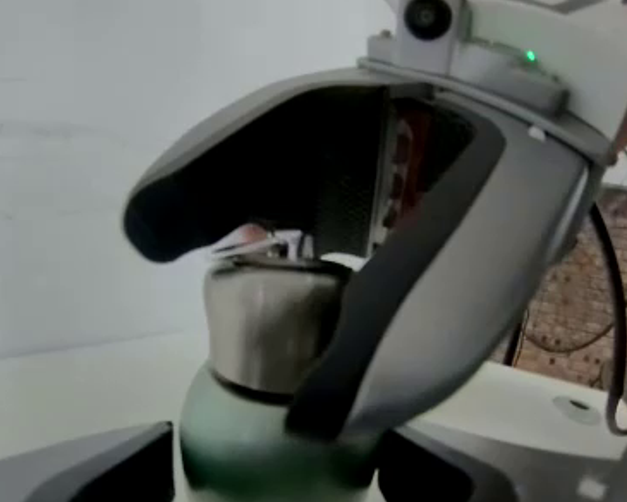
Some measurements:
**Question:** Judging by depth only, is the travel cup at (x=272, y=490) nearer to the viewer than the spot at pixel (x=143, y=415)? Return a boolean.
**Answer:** true

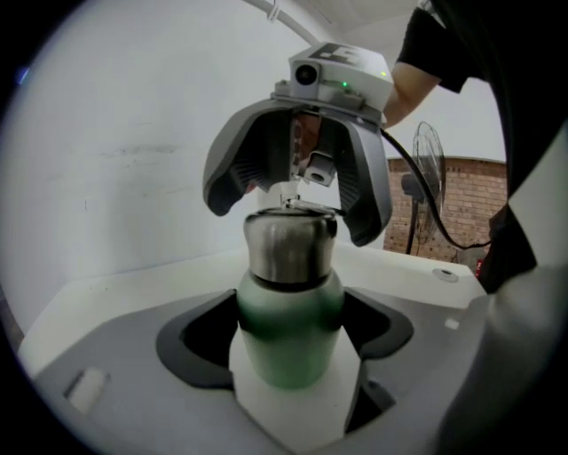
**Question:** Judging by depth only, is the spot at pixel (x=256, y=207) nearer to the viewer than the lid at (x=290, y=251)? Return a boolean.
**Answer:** false

